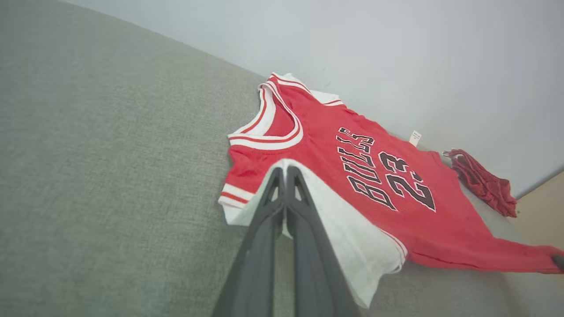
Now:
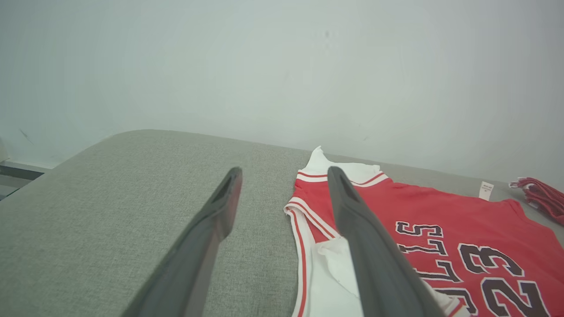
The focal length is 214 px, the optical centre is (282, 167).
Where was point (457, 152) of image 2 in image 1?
[402, 107]
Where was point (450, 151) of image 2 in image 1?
[397, 104]
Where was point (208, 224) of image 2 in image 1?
on the gripper
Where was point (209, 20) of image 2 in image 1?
out of view
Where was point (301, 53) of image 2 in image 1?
out of view
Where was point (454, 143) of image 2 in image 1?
[403, 97]
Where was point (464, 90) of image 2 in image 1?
[428, 43]
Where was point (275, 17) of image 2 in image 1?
out of view
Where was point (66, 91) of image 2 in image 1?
out of view
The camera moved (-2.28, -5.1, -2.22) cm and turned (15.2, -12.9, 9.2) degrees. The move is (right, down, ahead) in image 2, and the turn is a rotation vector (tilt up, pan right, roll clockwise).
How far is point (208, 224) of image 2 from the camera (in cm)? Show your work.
In image 1: it moves with the camera, so can't triangulate
Depth by eye: about 7.6 cm
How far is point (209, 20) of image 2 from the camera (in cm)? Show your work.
In image 1: out of view, so can't triangulate
Depth by eye: about 50.2 cm
